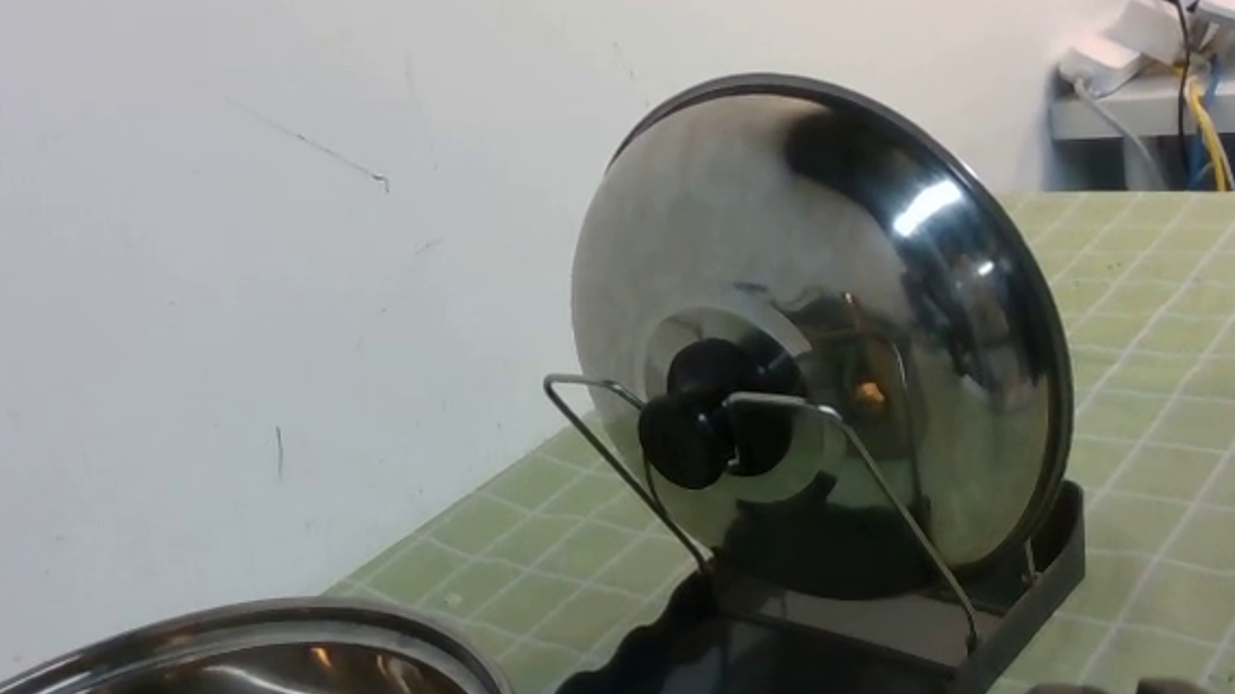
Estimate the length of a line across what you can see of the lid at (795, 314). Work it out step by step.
Physical size ≈ 21.3 cm
Edge pixels: (635, 131), (1003, 552)
Size in the image = √((1003 - 635)² + (552 - 131)²) = 559 px
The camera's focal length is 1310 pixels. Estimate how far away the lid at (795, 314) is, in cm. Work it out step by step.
Distance = focal length · physical size / size in the image = 1310 · 21.3 / 559 = 49.9 cm
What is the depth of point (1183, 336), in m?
0.754
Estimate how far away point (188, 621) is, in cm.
43.1
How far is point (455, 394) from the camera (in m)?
0.773
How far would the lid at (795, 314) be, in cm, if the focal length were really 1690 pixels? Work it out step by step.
Distance = focal length · physical size / size in the image = 1690 · 21.3 / 559 = 64.4 cm
